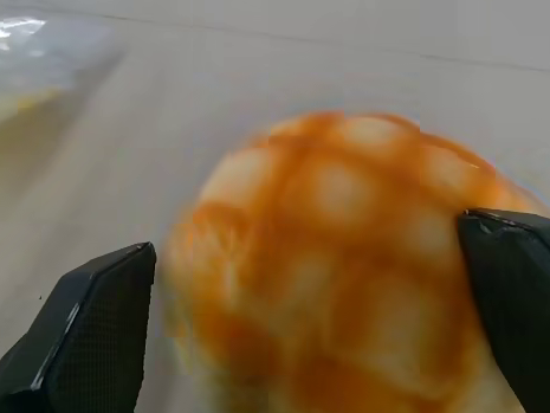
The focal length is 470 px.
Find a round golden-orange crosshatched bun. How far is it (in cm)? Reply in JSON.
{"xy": [345, 288], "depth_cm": 8.2}
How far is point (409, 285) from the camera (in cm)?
8.4
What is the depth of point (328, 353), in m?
0.079
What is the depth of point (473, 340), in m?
0.084
